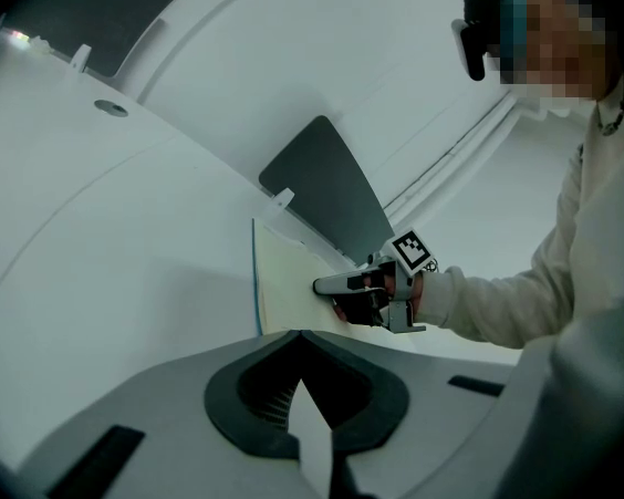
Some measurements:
### Can you tell how far pixel (242,310) is from the camera? Round it. Reply in plain English.
About 16 cm.

### Can you tell how far pixel (398,164) is from the camera? Round it. Reply in plain English.
About 68 cm.

### Can you tell how far pixel (234,328) is from the camera? Round it. Reply in plain English.
About 14 cm.

### Can you tell how far pixel (269,230) is from the camera? Round it. Reply in plain English.
About 32 cm.

### Can you tell how far pixel (384,117) is from the camera? Round it. Reply in plain English.
About 50 cm.

### Can you tell how far pixel (420,301) is from the camera? Round it. Reply in plain English.
About 23 cm.

### What's the depth to pixel (172,196)? Round it. Reply in plain English.
Maybe 17 cm.

